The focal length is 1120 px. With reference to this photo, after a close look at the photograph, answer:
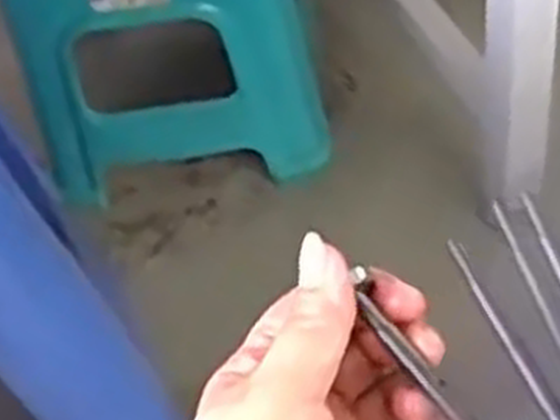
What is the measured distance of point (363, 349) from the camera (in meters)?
0.40

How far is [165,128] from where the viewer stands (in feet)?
3.52

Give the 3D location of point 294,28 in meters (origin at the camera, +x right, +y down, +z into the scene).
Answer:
(0.014, -0.165, 1.019)

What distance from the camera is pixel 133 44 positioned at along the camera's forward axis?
119.3 centimetres

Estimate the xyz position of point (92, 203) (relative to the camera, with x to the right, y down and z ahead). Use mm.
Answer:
(-185, -7, 1127)

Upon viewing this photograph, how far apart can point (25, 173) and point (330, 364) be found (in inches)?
21.57

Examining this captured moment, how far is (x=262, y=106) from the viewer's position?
3.454 ft

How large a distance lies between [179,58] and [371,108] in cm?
21.3

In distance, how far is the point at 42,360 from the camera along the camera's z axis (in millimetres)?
699

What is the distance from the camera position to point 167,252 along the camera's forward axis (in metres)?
1.09

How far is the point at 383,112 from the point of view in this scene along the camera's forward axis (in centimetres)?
122.6

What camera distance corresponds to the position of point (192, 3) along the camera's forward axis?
95.5 centimetres

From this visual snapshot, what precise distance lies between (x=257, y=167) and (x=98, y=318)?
422mm

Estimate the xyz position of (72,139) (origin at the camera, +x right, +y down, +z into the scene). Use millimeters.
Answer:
(-193, -67, 1065)

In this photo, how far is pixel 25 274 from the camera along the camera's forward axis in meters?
0.66
